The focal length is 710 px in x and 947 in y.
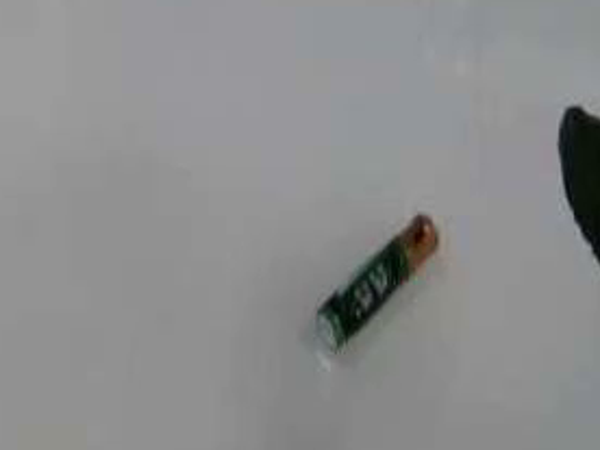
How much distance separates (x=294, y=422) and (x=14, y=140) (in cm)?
12.5

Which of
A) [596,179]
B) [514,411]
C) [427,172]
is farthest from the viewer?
[427,172]

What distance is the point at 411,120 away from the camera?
0.832 feet

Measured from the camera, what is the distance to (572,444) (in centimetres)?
20.2

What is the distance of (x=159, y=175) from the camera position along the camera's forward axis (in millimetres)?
236

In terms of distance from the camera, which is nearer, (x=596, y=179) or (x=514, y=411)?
(x=596, y=179)

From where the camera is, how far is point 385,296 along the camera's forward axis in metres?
0.214

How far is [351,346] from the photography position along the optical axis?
0.690 ft

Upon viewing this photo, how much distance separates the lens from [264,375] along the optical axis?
204mm

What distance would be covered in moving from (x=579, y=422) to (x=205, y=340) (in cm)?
10.1

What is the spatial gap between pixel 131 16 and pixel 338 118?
0.296 ft

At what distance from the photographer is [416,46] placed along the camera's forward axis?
0.272m

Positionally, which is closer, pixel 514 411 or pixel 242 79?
pixel 514 411

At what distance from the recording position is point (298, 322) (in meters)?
0.213

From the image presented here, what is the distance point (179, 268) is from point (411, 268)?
0.229ft

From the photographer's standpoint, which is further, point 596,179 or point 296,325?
point 296,325

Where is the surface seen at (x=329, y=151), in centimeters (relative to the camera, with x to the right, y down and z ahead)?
(0.9, -1.9, 24.5)

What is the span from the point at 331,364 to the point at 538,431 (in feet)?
0.179

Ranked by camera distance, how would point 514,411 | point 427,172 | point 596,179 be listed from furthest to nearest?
point 427,172 > point 514,411 > point 596,179

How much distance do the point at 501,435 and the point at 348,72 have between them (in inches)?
4.33

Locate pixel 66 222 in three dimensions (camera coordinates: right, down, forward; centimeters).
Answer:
(-7.7, 0.0, 22.4)

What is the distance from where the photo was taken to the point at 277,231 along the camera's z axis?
227 mm

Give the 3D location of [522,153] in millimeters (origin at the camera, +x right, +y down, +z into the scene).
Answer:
(73, -19, 250)
